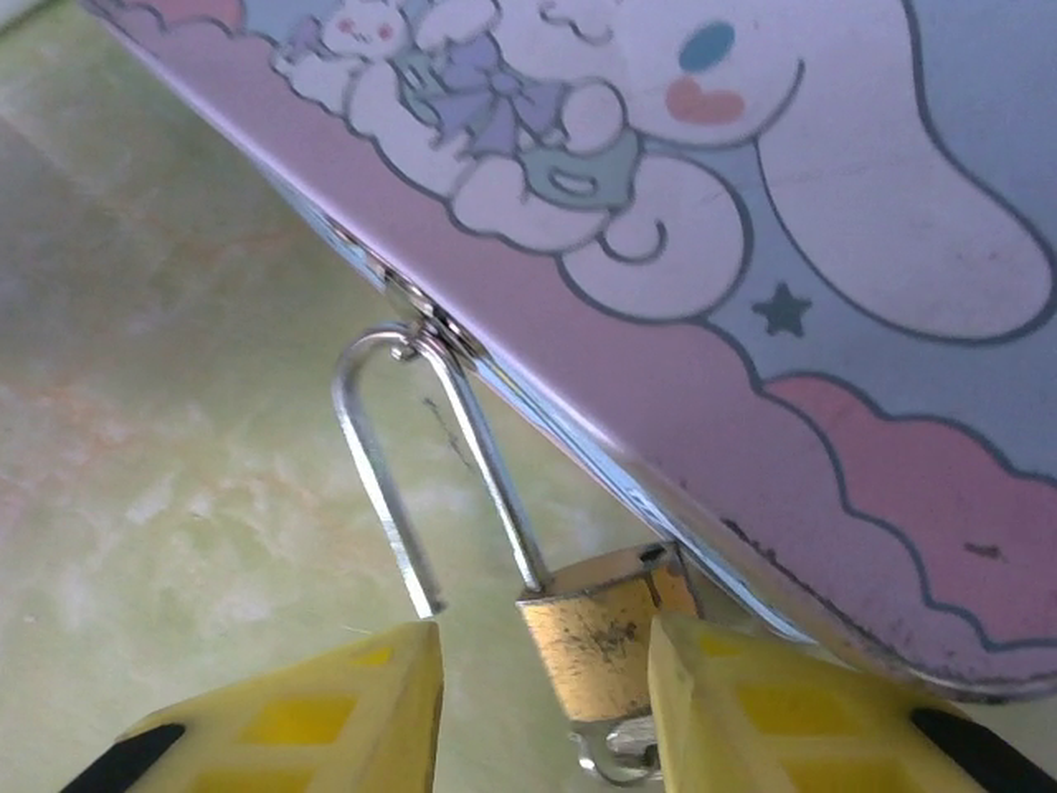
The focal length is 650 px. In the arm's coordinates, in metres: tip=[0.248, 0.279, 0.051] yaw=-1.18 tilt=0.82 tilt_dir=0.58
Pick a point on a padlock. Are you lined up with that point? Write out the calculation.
Padlock: at (601, 636)
Spot straight below the gripper: (565, 648)
Offset right in the picture ≈ 0.006 m
Offset up in the picture ≈ 0.001 m
Picture right, in the arm's axes = (cos(yaw), sin(yaw)) = (cos(-1.18), sin(-1.18)) = (0.381, -0.925)
Picture up, in the arm's axes = (-sin(yaw), cos(yaw)) = (0.925, 0.381)
Move = offset right × picture right + offset up × picture up = 0.006 × (0.381, -0.925) + 0.001 × (0.925, 0.381) = (0.003, -0.005) m
Goal = tip + move = (0.248, 0.279) + (0.003, -0.005) = (0.251, 0.274) m
Length of the move = √(0.003² + (-0.005)²) = 0.006 m
Lined up (within 0.02 m)? 0.006 < 0.02, so yes
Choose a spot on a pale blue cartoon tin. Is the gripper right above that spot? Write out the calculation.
Pale blue cartoon tin: at (793, 248)
Spot straight below the gripper: (565, 648)
Offset right in the picture ≈ 0.035 m
Offset up in the picture ≈ 0.038 m
Picture right, in the arm's axes = (cos(yaw), sin(yaw)) = (cos(-1.18), sin(-1.18)) = (0.381, -0.925)
Picture up, in the arm's axes = (-sin(yaw), cos(yaw)) = (0.925, 0.381)
Move = offset right × picture right + offset up × picture up = 0.035 × (0.381, -0.925) + 0.038 × (0.925, 0.381) = (0.048, -0.018) m
Goal = tip + move = (0.248, 0.279) + (0.048, -0.018) = (0.296, 0.261) m
Length of the move = √(0.048² + (-0.018)²) = 0.051 m
Lined up (within 0.02 m)? 0.051 ≥ 0.02, so no
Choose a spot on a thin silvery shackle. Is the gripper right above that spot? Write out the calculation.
Thin silvery shackle: at (388, 479)
Spot straight below the gripper: (565, 648)
Offset right in the picture ≈ -0.044 m
Offset up in the picture ≈ 0.037 m
Picture right, in the arm's axes = (cos(yaw), sin(yaw)) = (cos(-1.18), sin(-1.18)) = (0.381, -0.925)
Picture up, in the arm's axes = (-sin(yaw), cos(yaw)) = (0.925, 0.381)
Move = offset right × picture right + offset up × picture up = -0.044 × (0.381, -0.925) + 0.037 × (0.925, 0.381) = (0.017, 0.055) m
Goal = tip + move = (0.248, 0.279) + (0.017, 0.055) = (0.265, 0.334) m
Length of the move = √(0.017² + 0.055²) = 0.058 m
Lined up (within 0.02 m)? 0.058 ≥ 0.02, so no
